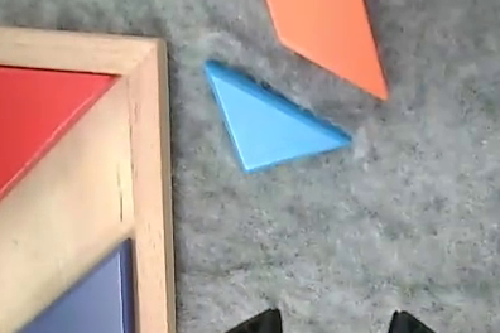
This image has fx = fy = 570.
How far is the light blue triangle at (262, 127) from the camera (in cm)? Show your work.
Real size ≈ 2.4 cm
Edge pixels: (241, 163), (281, 95)
Size in the image = √((281 - 241)² + (163 - 95)²) = 79 px
Depth = focal length × real size / size in the image = 570 × 2.4 / 79 = 17.3 cm
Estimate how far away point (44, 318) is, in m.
0.194
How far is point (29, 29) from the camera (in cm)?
16.6
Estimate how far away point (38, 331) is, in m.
0.196
